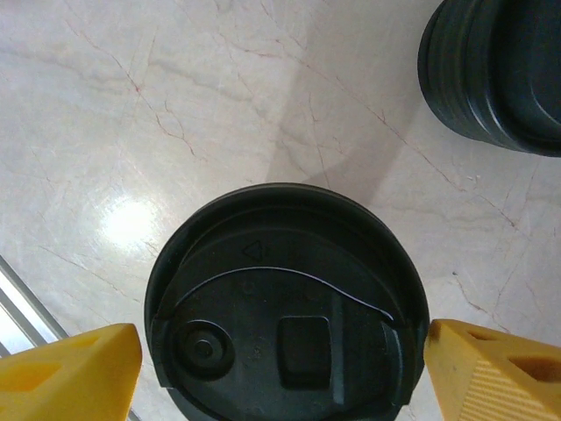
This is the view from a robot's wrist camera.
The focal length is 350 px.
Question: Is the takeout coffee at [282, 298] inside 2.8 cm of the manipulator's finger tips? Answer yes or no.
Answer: Yes

